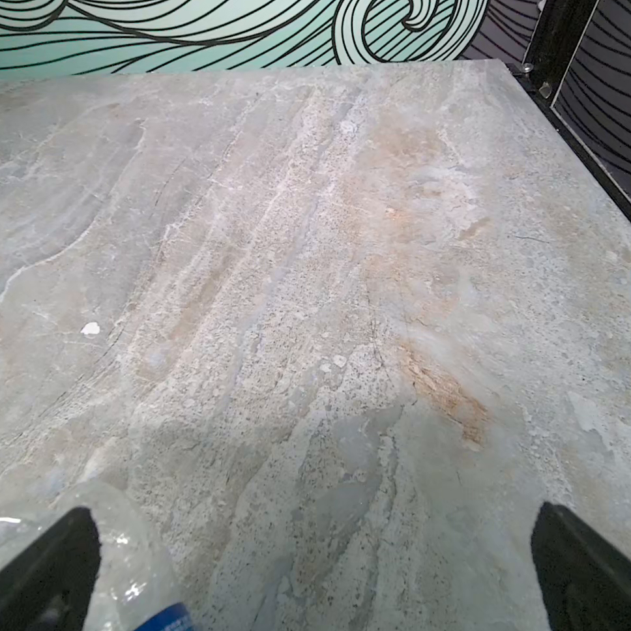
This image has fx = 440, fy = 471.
[INFO] in-plane offset from the gripper axis to the bottle @ 124,613: left 2.4 inches, then down 2.8 inches
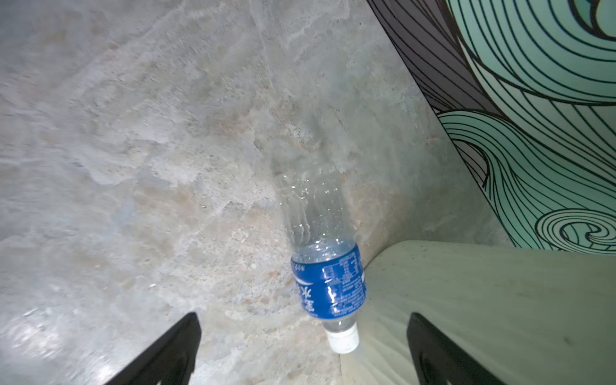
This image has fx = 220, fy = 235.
[INFO] in-plane offset from the gripper axis to the white cap @ 343,340: right 1.5 inches, then down 4.1 inches
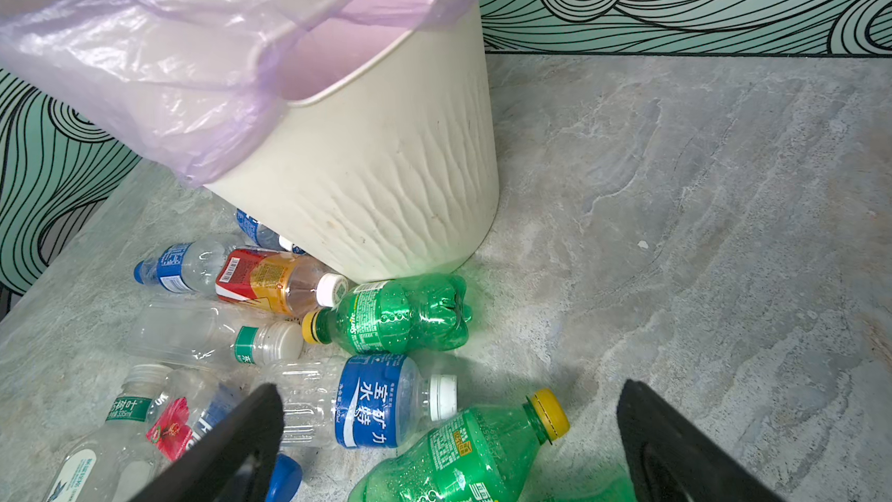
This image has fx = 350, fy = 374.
[INFO] in-plane offset from the gripper axis to the green bottle @ 460,475: right 0.4 inches, then down 6.5 inches
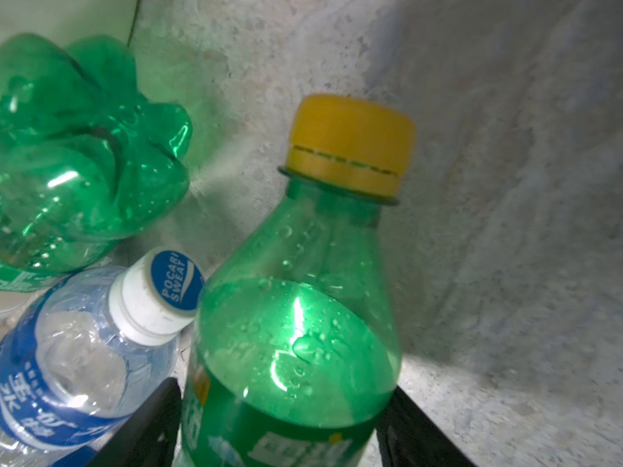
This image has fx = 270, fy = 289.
[INFO] in-plane offset from the gripper axis to the green bottle @ 66,172: left 2.2 inches, then up 2.7 inches
